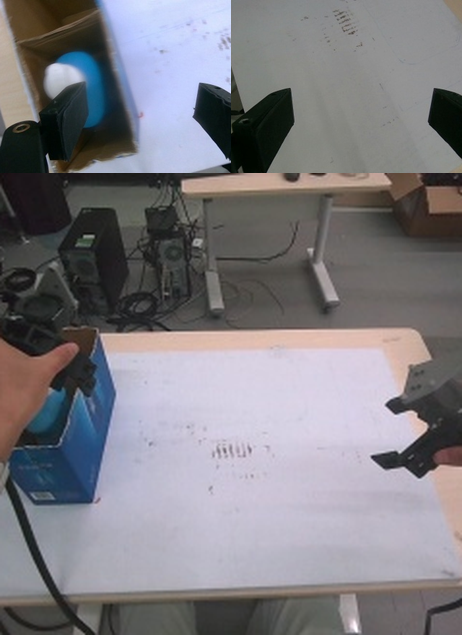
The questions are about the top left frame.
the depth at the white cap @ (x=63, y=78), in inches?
5.2 inches
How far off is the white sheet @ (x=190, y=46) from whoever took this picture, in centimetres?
30.4 centimetres
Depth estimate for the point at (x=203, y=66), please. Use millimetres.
301 millimetres
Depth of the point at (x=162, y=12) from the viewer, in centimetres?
30.9 centimetres
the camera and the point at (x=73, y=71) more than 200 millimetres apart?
no
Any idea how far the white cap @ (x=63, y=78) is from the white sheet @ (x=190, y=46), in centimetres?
26.8 centimetres
